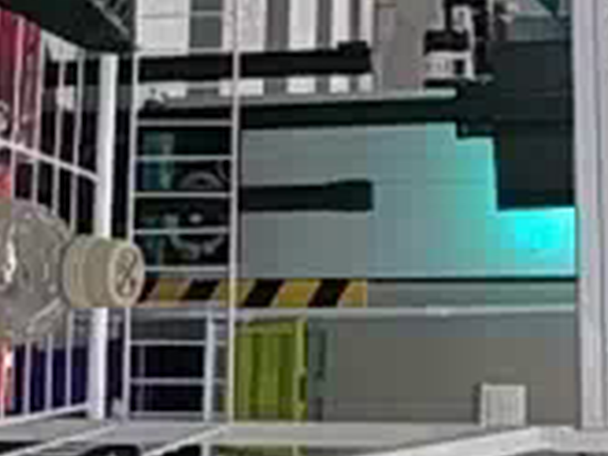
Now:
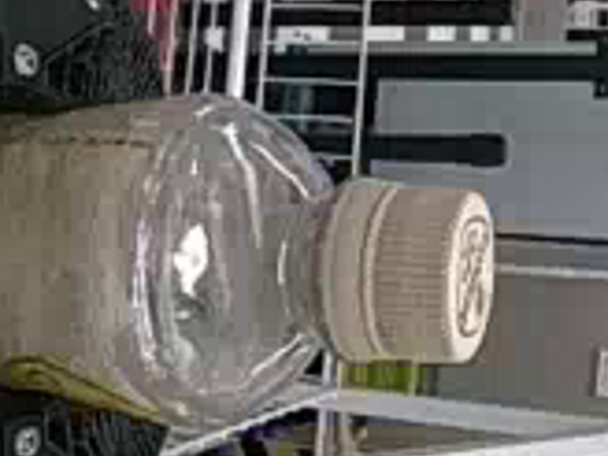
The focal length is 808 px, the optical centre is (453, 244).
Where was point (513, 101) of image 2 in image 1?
[378, 146]
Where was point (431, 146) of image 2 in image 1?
[299, 194]
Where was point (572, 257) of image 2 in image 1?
[446, 296]
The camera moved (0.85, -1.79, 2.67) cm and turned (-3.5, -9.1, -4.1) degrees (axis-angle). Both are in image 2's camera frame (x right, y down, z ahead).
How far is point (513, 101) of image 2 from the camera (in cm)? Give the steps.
Same point in image 1: (378, 146)
Lens distortion: small
With the camera's turn undone = (378, 146) rotated by (3.5, 9.1, 4.1) degrees = (515, 95)
Disparity in y = 95 - 101 = -6 px, too small to triangulate
Depth ≈ 230.1 cm
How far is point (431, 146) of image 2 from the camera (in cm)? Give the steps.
Same point in image 1: (299, 194)
Lens distortion: small
With the camera's turn undone = (299, 194) rotated by (3.5, 9.1, 4.1) degrees = (434, 139)
Disparity in y = 139 - 146 = -7 px, too small to triangulate
Depth ≈ 176.5 cm
